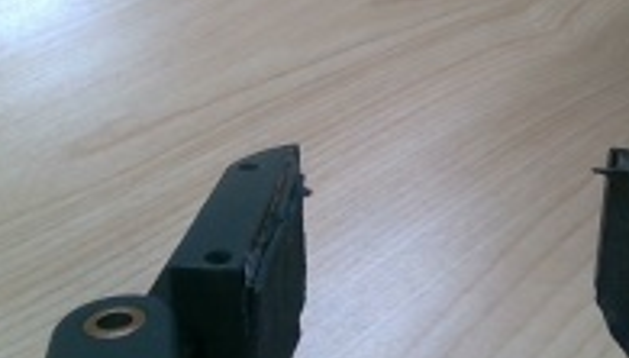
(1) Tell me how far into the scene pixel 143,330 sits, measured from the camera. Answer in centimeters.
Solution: 7.1 cm or so.
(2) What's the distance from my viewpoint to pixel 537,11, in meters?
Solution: 0.258 m or so.
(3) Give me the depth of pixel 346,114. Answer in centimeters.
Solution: Approximately 21.7 cm.
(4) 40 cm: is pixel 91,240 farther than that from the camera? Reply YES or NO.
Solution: NO
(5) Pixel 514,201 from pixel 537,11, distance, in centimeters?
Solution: About 9.2 cm.
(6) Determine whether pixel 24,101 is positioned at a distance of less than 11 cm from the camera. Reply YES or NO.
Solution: NO
